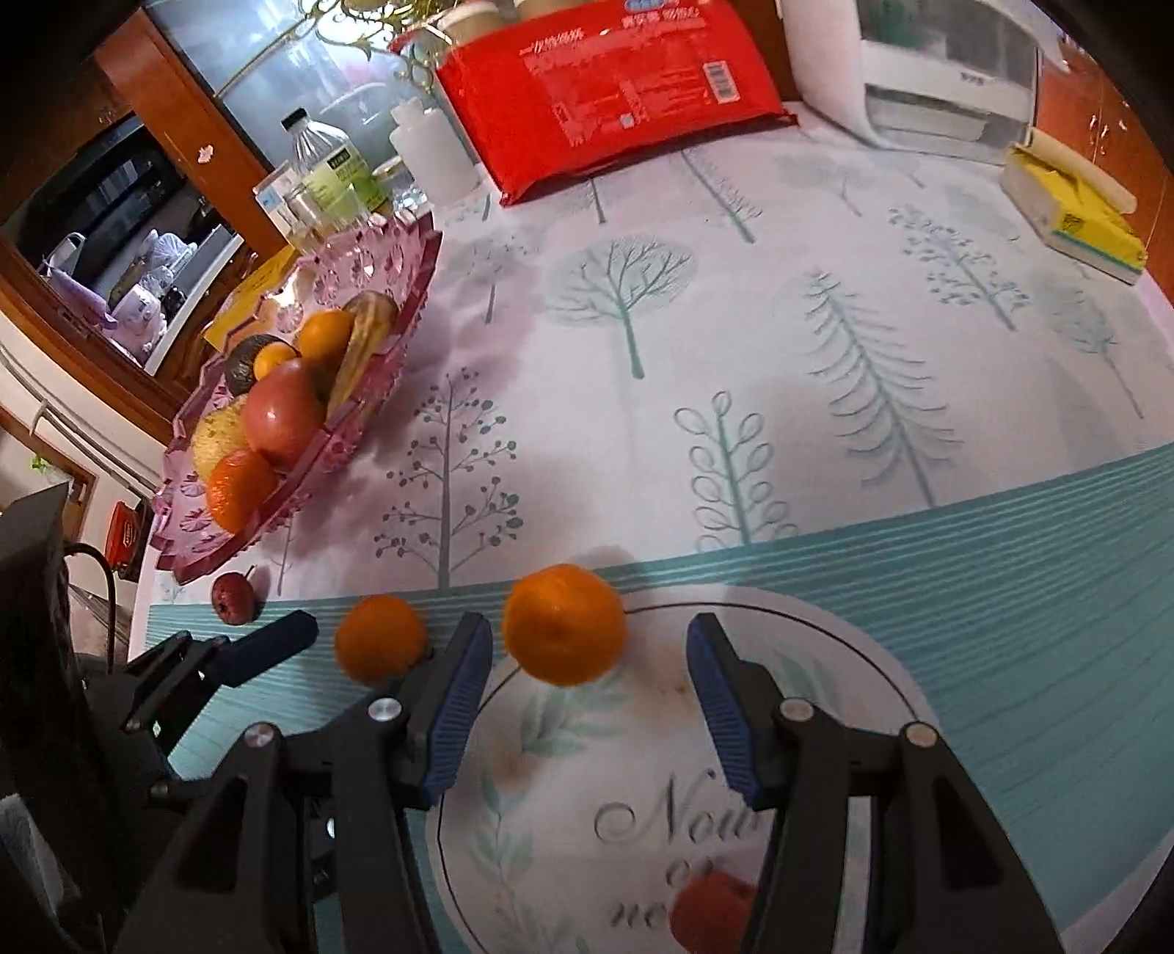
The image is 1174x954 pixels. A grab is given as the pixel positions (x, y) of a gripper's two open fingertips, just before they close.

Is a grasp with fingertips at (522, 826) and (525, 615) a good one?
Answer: No

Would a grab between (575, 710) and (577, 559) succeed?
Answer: Yes

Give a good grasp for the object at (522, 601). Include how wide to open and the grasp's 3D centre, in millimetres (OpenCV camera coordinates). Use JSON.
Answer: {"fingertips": [[542, 710], [612, 556]], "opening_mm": 62, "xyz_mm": [-4, 46, 155]}

